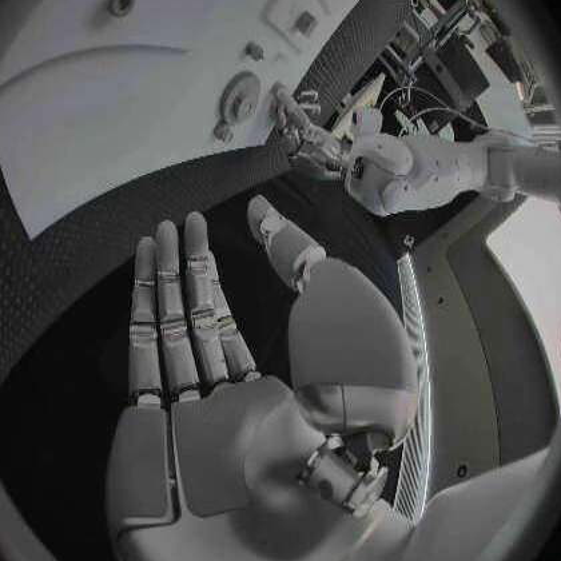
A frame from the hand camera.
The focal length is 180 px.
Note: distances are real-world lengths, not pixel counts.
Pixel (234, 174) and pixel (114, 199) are 0.253 m apart.
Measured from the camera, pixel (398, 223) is 2.462 m away.
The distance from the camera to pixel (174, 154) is 0.163 m.
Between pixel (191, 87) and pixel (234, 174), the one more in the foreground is pixel (191, 87).
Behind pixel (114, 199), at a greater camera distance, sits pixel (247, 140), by 0.154 m.
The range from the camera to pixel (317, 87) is 0.309 m.
